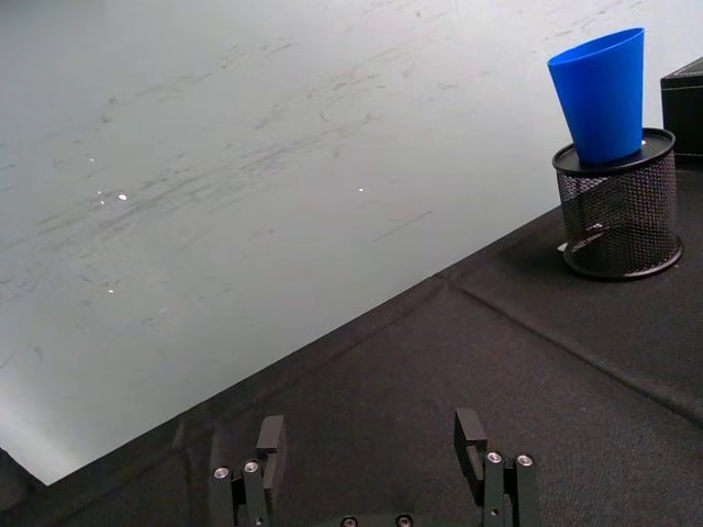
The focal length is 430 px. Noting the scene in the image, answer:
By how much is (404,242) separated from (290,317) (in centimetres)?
23.7

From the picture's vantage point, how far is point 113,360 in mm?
673

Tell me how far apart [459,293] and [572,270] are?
103mm

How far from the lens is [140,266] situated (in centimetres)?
64.0

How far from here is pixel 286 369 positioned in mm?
422

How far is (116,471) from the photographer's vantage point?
380 mm

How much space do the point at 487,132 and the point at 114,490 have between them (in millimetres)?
706

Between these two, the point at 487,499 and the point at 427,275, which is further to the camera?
the point at 427,275

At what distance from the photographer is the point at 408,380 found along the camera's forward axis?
0.346 m

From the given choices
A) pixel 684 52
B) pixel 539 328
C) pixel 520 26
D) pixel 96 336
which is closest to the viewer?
pixel 539 328

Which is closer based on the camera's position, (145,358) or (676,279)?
(676,279)

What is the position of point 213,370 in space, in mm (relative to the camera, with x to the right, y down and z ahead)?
(-236, 192, 728)

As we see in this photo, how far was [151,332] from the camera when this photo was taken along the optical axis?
67.6 cm

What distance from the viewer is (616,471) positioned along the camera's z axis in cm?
22.7

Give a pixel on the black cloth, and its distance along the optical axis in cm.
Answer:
[461, 373], 33.0 cm

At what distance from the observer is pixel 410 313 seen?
42.6 cm

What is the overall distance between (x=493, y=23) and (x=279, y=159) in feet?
1.331

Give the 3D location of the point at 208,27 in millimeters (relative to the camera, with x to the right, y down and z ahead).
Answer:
(-193, -304, 570)
